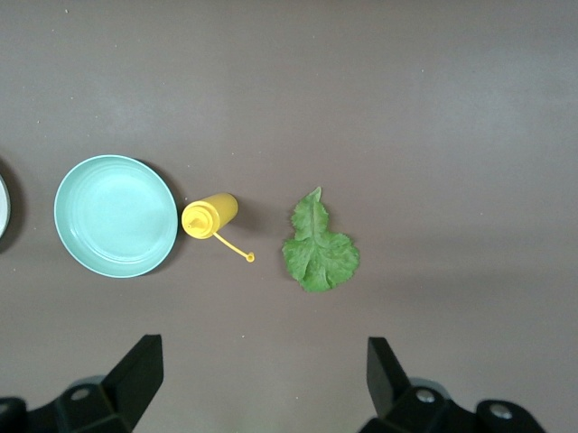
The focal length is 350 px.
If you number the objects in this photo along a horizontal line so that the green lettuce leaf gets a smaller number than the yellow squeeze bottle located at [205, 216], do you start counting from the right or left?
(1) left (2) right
2
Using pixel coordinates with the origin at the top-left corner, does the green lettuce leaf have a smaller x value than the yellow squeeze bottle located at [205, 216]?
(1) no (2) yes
1
